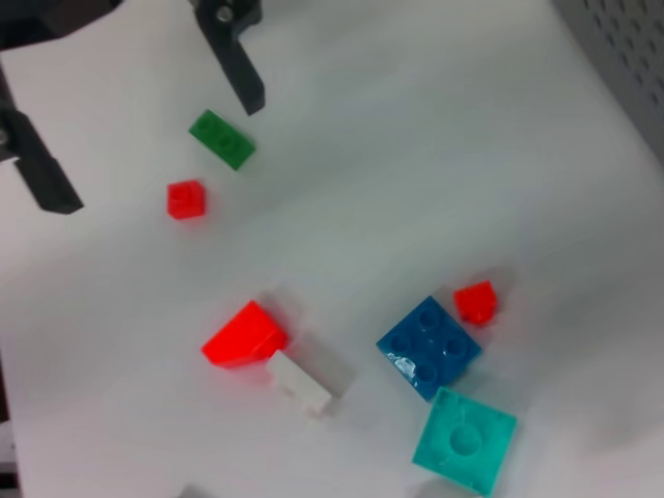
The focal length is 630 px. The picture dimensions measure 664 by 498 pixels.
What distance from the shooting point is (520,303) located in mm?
266

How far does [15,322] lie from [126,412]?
3.21 inches

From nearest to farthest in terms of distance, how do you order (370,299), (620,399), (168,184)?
1. (620,399)
2. (370,299)
3. (168,184)

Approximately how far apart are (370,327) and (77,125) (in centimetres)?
20.4

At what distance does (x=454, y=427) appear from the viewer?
9.72 inches

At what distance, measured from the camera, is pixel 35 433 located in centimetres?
29.8

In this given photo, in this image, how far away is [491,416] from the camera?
9.65 inches

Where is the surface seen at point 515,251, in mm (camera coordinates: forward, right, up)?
(273, 76, 0)

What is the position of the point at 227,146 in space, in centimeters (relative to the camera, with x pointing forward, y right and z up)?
(31.1, -5.5, 5.2)

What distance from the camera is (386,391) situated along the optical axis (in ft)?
0.877

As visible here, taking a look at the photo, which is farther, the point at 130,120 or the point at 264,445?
the point at 130,120

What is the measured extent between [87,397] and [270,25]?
0.212 meters

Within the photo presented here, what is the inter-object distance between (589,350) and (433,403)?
0.066m

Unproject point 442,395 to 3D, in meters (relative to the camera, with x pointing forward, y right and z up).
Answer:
(0.252, 0.041, -0.057)

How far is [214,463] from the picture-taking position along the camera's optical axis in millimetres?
274

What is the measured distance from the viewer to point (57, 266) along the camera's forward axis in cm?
32.5

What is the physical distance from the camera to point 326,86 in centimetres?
32.1

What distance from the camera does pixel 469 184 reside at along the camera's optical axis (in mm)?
287

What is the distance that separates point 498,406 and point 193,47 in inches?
9.68

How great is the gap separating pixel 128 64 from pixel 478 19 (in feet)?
0.631

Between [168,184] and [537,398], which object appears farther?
[168,184]

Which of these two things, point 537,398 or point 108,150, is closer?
point 537,398

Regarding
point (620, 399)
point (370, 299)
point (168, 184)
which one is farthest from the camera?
point (168, 184)
